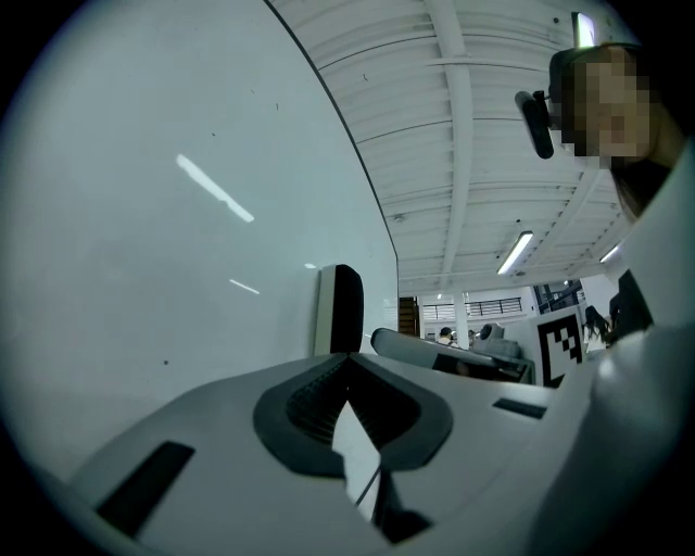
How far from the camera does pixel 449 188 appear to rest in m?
1.620

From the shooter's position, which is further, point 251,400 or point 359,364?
point 359,364

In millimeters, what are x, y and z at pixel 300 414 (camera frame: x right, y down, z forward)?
(-22, 63, 60)

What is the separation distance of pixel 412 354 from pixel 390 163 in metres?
1.911

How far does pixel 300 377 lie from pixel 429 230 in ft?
8.841

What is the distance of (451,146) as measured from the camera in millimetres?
1171

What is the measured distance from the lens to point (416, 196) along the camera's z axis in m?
1.837

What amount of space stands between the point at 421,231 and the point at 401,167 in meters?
1.136

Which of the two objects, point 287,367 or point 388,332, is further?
point 388,332

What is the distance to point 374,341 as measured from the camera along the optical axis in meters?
0.131

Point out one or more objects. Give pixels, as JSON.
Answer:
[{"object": "eraser", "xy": [342, 310]}]

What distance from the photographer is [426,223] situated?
86.87 inches

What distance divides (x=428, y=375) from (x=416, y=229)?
2623mm

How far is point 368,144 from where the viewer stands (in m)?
1.325

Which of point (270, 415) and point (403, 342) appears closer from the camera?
point (270, 415)

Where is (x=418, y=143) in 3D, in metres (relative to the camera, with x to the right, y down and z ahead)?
(0.674, -1.272, 1.243)

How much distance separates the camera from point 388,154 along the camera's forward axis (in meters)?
1.409

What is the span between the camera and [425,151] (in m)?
1.303
